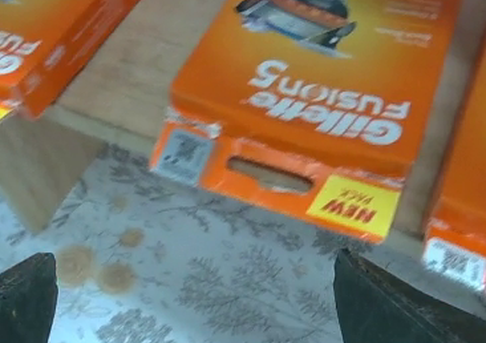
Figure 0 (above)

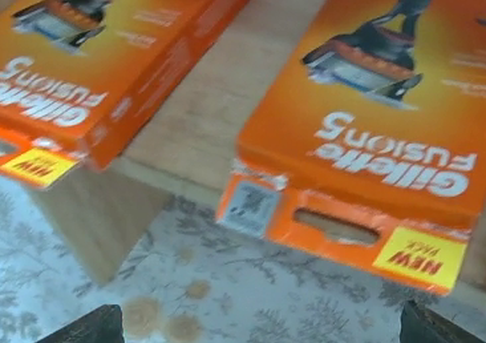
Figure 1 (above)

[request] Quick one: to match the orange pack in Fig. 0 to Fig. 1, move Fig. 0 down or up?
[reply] Down.
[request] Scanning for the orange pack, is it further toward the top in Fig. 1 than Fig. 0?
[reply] No.
